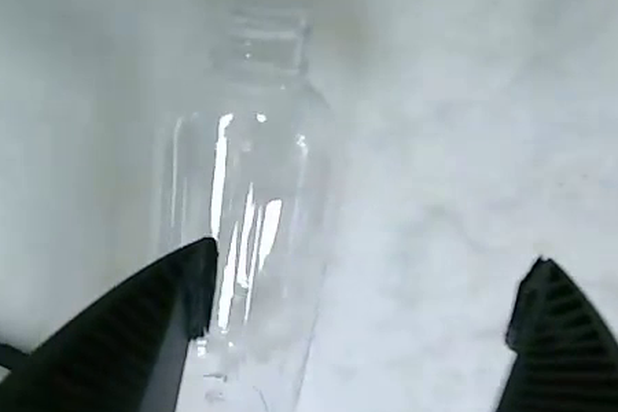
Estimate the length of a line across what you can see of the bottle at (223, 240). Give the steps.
Physical size ≈ 4.6 cm
Endpoints: (160, 237), (324, 247)
Apparent size = √((324 − 160)² + (247 − 237)²) = 164 px
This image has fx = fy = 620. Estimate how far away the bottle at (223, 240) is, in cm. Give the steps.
Distance = focal length × physical size / apparent size = 620 × 4.6 / 164 = 17.4 cm
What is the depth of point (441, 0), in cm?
14.0
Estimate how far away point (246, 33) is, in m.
0.144
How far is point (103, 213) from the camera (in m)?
0.168
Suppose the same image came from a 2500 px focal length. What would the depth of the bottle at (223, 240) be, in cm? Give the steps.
Distance = focal length × physical size / apparent size = 2500 × 4.6 / 164 = 70.1 cm
